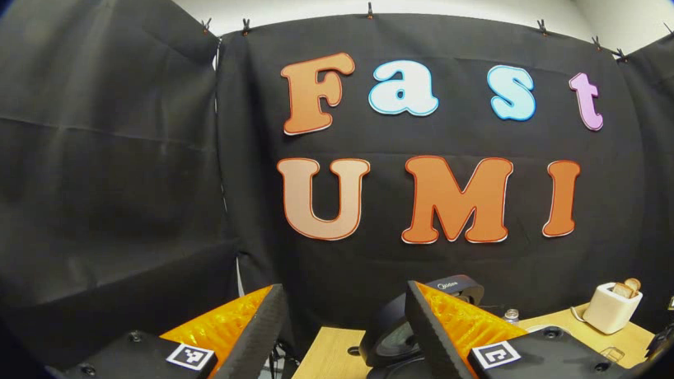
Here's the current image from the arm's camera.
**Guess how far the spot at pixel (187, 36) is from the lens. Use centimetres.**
Around 74.3 cm.

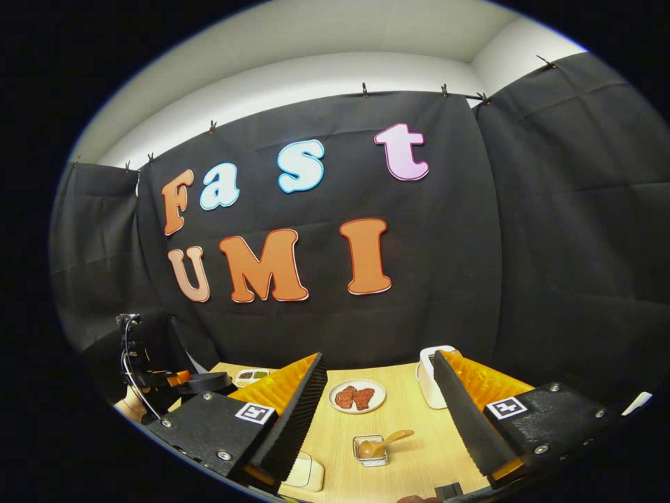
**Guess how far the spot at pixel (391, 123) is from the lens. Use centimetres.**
Around 71.8 cm.

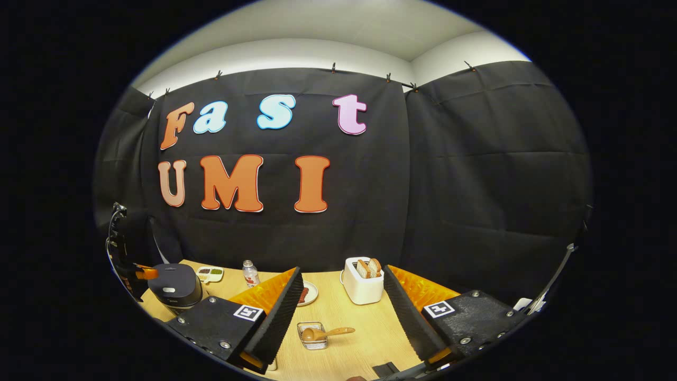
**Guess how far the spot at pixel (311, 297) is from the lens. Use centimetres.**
Around 53.9 cm.

